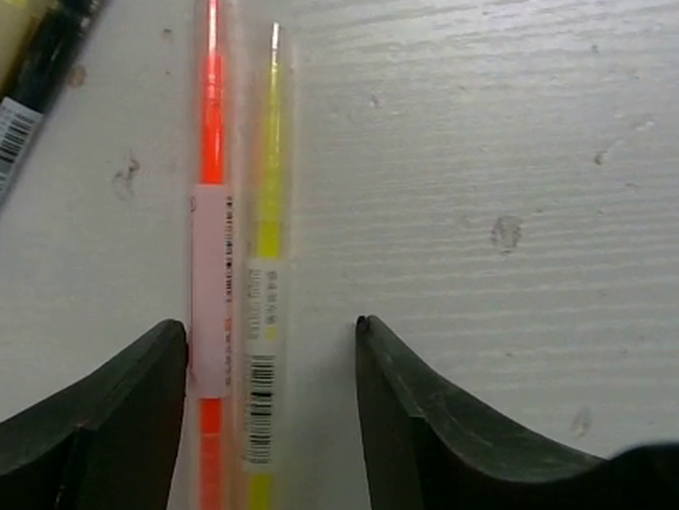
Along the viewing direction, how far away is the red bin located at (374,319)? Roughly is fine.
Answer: I can't answer that: there isn't a red bin in the photo.
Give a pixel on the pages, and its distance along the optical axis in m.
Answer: I can't tell, because I don't see any pages.
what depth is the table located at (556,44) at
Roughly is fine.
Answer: Approx. 0.15 metres.
